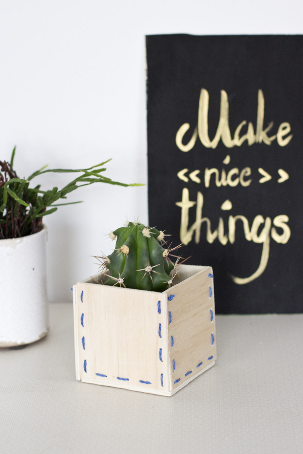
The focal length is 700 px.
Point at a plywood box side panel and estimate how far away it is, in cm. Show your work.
Position in the image: (191, 326)
Edges: (179, 385), (198, 272)
Apparent span = √((198 − 179)² + (385 − 272)²) = 115 px
Actual span ≈ 10.2 cm
Depth = focal length × actual span / apparent span = 700 × 10.2 / 115 = 62.1 cm
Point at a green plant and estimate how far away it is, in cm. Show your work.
Position in the image: (140, 259)
Edges: (110, 236), (175, 274)
Apparent span = √((175 − 110)² + (274 − 236)²) = 75 px
Actual span ≈ 6.7 cm
Depth = focal length × actual span / apparent span = 700 × 6.7 / 75 = 62.5 cm
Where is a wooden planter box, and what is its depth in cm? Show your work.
Position in the image: (145, 333)
Edges: (75, 345), (214, 322)
Apparent span = √((214 − 75)² + (345 − 322)²) = 141 px
Actual span ≈ 12.3 cm
Depth = focal length × actual span / apparent span = 700 × 12.3 / 141 = 61.1 cm
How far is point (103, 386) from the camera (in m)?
0.624
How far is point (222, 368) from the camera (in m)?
0.649
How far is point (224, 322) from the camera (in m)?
0.760
